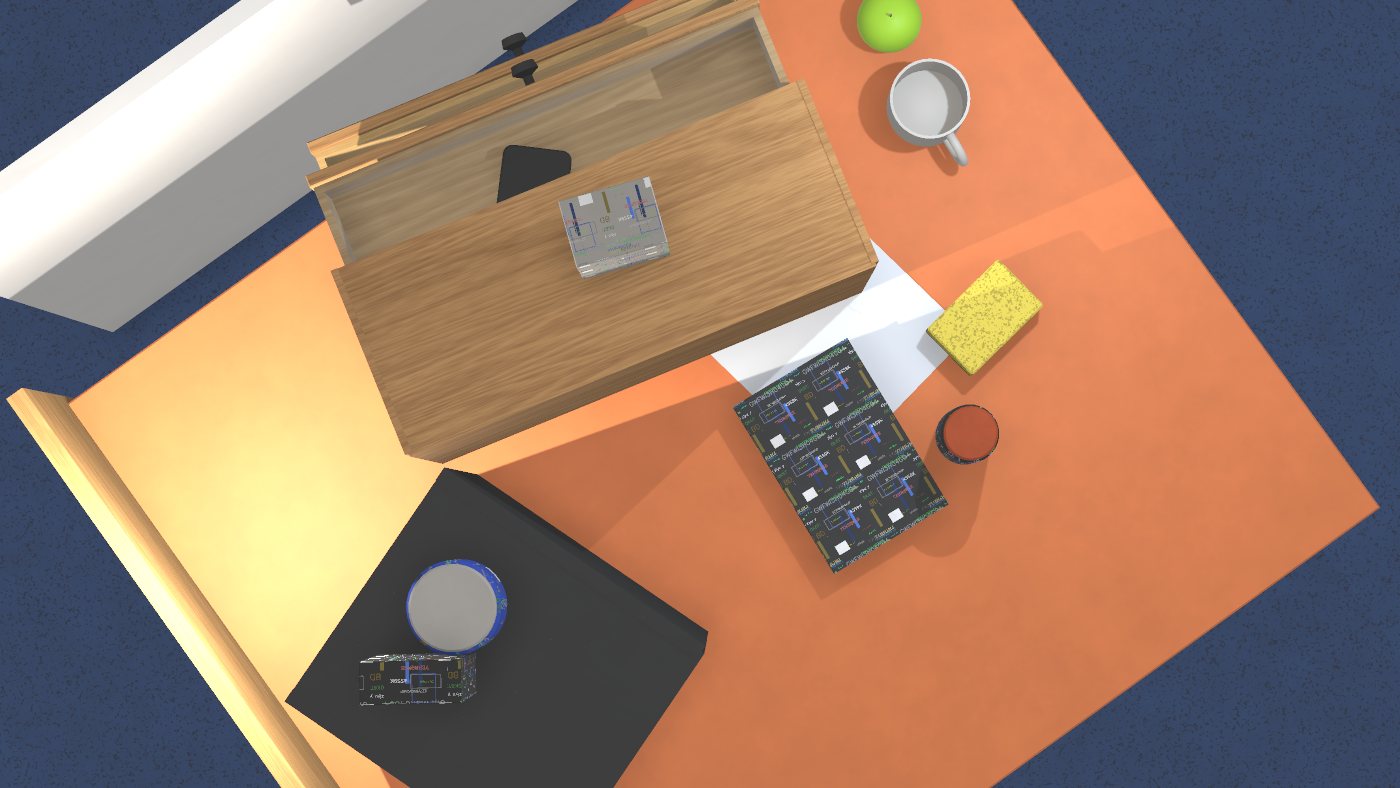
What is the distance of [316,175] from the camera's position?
3448 mm

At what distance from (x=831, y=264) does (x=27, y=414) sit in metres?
0.85

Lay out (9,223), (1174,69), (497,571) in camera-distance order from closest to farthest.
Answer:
(497,571) < (9,223) < (1174,69)

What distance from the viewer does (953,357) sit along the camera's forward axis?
379.6 centimetres

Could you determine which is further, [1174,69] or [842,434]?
[1174,69]

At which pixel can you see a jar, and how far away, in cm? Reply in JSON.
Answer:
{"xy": [967, 434], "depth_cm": 370.1}

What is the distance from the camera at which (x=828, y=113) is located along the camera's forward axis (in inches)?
150.92

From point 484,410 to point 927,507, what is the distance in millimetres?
590

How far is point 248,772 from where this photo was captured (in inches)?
187.27

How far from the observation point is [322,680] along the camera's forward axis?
3367 millimetres

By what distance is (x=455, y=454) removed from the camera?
147.02 inches

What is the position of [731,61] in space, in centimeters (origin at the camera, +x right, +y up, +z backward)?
(3.2, 33.6, -353.3)

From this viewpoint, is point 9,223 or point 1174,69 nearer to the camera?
point 9,223

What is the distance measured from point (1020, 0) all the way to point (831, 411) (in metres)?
1.18

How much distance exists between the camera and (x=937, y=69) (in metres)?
3.81

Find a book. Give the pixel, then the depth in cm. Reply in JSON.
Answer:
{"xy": [840, 455], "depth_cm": 378.8}

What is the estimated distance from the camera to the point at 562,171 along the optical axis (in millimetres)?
3522

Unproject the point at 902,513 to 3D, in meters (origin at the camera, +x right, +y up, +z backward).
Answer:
(0.219, -0.129, -3.785)

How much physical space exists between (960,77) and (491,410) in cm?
68.5
